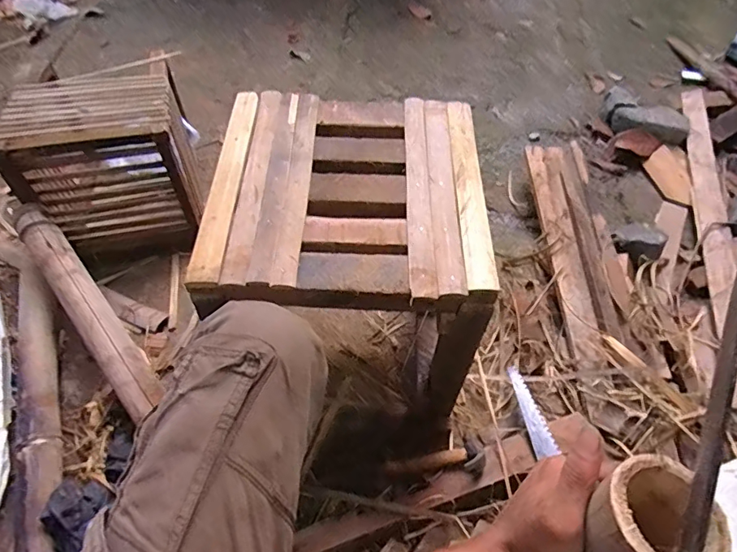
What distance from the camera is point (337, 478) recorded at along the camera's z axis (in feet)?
2.782

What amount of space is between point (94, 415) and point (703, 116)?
160.3 centimetres

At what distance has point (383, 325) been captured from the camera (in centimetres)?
98.9

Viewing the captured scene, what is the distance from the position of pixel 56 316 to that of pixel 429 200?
0.752 m

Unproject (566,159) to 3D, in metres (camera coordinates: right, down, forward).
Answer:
(0.486, -0.287, 1.213)

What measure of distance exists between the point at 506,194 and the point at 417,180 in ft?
2.112

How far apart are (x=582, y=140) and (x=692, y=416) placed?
0.816 metres

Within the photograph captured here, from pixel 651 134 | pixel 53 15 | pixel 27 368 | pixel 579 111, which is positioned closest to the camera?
pixel 27 368

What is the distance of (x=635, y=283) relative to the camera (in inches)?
40.43

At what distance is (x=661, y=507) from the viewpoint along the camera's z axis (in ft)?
1.001

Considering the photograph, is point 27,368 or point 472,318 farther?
point 27,368

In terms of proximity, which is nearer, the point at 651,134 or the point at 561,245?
the point at 561,245

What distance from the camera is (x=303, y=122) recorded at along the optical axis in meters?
0.750

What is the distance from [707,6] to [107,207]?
2.180 m

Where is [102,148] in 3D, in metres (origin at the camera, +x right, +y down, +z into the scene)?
(-0.496, -0.237, 0.920)

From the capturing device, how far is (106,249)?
1.051m

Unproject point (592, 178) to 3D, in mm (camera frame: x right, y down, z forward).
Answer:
(586, -254, 1291)

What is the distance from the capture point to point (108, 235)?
3.473ft

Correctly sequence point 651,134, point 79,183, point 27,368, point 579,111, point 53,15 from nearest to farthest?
1. point 27,368
2. point 79,183
3. point 651,134
4. point 579,111
5. point 53,15

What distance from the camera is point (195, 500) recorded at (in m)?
0.379

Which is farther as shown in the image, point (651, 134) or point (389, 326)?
point (651, 134)

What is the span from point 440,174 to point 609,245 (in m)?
0.552

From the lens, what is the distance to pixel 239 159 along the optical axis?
69.4cm
